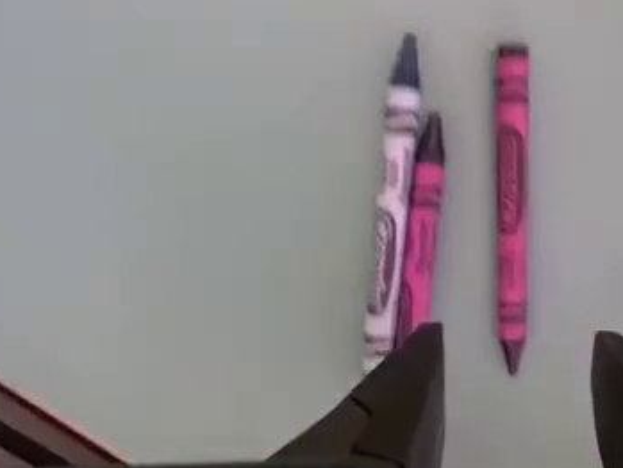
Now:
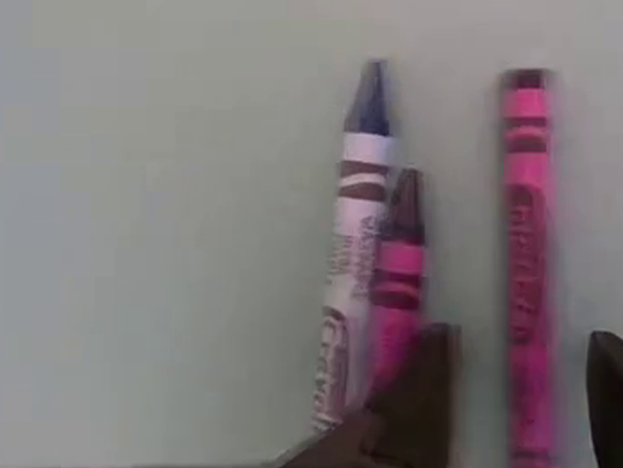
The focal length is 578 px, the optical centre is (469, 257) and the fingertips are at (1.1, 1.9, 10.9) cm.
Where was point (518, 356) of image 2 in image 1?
[504, 241]
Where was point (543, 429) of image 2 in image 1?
[518, 288]
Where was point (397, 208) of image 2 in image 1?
[426, 141]
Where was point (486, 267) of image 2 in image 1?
[482, 176]
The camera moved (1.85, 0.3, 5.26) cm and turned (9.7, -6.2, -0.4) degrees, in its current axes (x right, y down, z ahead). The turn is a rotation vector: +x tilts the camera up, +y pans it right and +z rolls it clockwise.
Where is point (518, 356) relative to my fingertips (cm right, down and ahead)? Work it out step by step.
Same point in image 1: (504, 241)
Lens distortion: small
Corrected for the turn = (504, 241) rotated by (-9.7, 6.2, 0.4) degrees = (568, 340)
Disparity in x = 568 - 518 = 50 px
Pixels from centre = 568 - 469 = 99 px
Depth = (focal length * move right - pixels from centre * move ahead) / disparity = (578 * 1.85 - 99 * 5.26) / 50 = (1069.3 - 520.74) / 50 = 548.56 / 50 = 11.0 cm
Right of the camera = (x - centre x) * depth / focal length = (518 - 469) * 11.0 / 578 = 0.9 cm
Down from the camera = (y - centre y) * depth / focal length = (356 - 257) * 11.0 / 578 = 1.9 cm
Offset = (right, down, depth) - fingertips = (0.9, 1.9, 11.0) - (1.1, 1.9, 10.9) = (-0.2, 0.0, 0.1) cm
Between the fingers? yes
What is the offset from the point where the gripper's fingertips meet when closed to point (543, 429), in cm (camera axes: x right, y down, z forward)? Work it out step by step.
Same point in image 1: (518, 288)
Lens distortion: small
Corrected for the turn = (518, 288) rotated by (-9.7, 6.2, 0.4) degrees = (583, 390)
Disparity in x = 583 - 543 = 40 px
Pixels from centre = 583 - 469 = 114 px
Depth = (focal length * move right - pixels from centre * move ahead) / disparity = (578 * 1.85 - 114 * 5.26) / 40 = (1069.3 - 599.64) / 40 = 469.66 / 40 = 11.7 cm
Right of the camera = (x - centre x) * depth / focal length = (543 - 469) * 11.7 / 578 = 1.5 cm
Down from the camera = (y - centre y) * depth / focal length = (429 - 257) * 11.7 / 578 = 3.5 cm
Offset = (right, down, depth) - fingertips = (1.5, 3.5, 11.7) - (1.1, 1.9, 10.9) = (0.4, 1.6, 0.8) cm
Between the fingers? no
